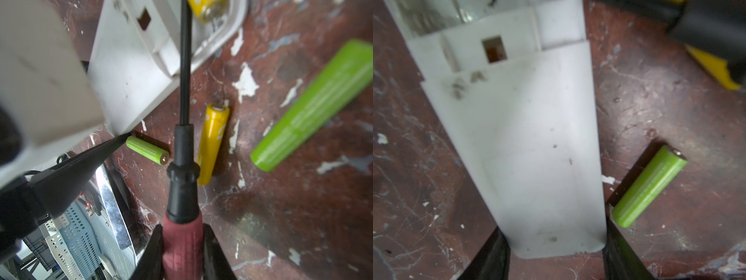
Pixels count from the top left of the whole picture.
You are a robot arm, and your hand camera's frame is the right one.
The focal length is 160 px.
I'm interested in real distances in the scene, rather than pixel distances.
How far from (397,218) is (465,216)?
1.94 inches

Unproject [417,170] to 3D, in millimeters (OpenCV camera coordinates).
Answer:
(-78, 15, 85)

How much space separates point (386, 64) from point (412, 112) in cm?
1.9

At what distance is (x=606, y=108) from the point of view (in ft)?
0.214

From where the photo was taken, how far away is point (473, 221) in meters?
0.101

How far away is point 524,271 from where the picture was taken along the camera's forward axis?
0.124 meters

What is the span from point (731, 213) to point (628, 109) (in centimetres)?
8.5

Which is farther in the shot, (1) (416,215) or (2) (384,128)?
(1) (416,215)

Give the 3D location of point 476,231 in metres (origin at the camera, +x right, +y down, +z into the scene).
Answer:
(-0.056, 0.058, 0.106)

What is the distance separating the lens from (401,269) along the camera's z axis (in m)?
0.135

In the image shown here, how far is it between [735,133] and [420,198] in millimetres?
166

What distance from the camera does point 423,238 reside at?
0.113 m

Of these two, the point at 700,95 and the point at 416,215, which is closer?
the point at 700,95

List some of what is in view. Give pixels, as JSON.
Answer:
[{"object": "white remote control", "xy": [524, 145]}]

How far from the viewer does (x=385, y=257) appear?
0.128m

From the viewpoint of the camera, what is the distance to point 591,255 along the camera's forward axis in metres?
0.111

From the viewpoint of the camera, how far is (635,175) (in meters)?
0.079

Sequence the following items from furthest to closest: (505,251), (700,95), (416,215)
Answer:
(416,215), (505,251), (700,95)
